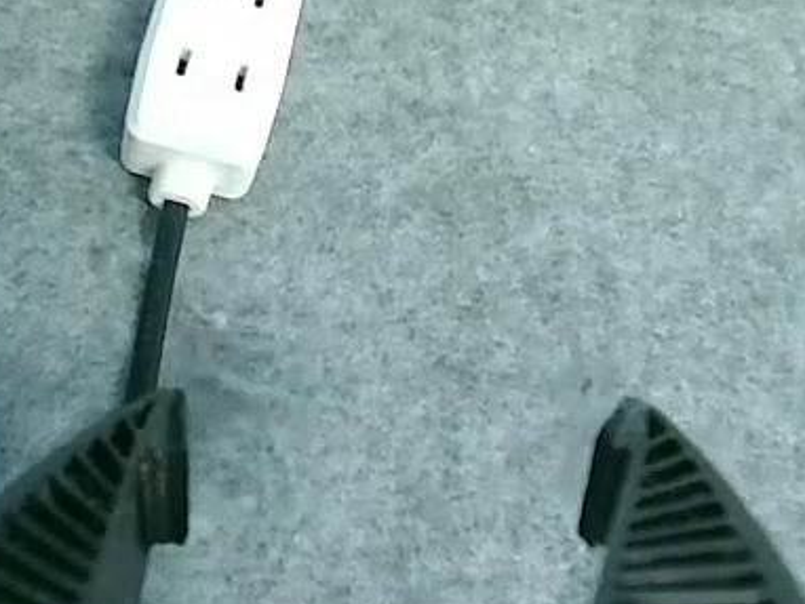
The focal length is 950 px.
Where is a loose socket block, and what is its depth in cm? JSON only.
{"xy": [213, 76], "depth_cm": 19.5}
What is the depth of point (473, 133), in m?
0.224
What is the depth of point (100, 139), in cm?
20.4
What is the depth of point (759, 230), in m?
0.229
